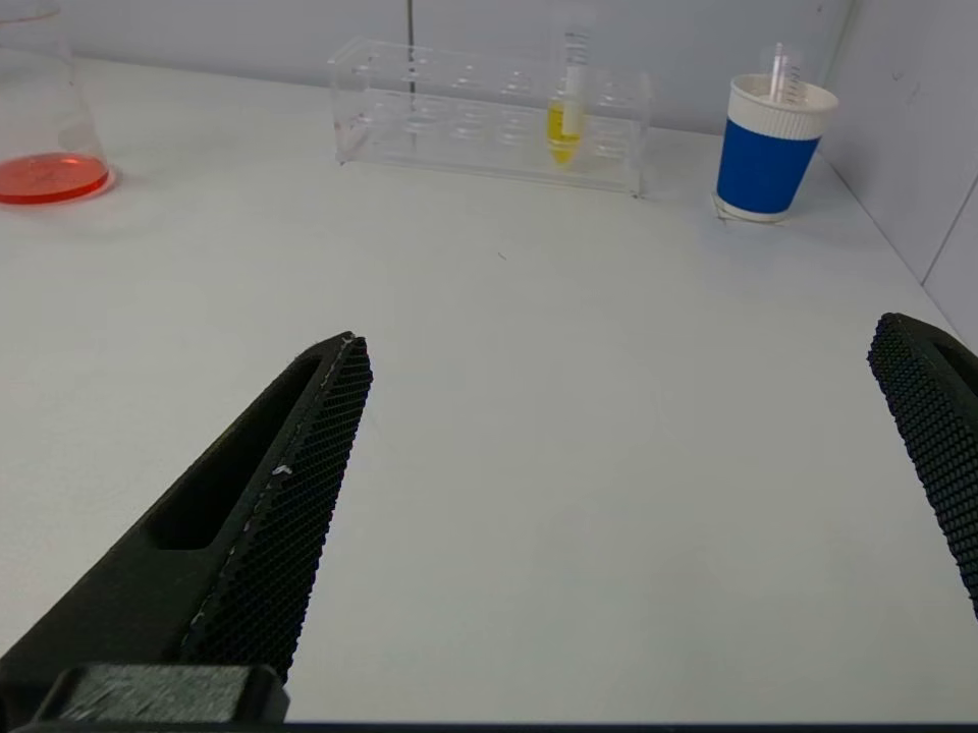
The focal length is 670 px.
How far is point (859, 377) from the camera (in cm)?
36.9
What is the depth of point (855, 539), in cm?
27.9
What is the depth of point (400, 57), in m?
0.637
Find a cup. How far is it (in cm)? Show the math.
Location: (773, 128)
Edges: (757, 220), (782, 101)
Apparent size = √((782 - 757)² + (220 - 101)²) = 122 px
Physical size ≈ 8.7 cm
Depth = focal length · physical size / apparent size = 670 · 8.7 / 122 = 47.8 cm
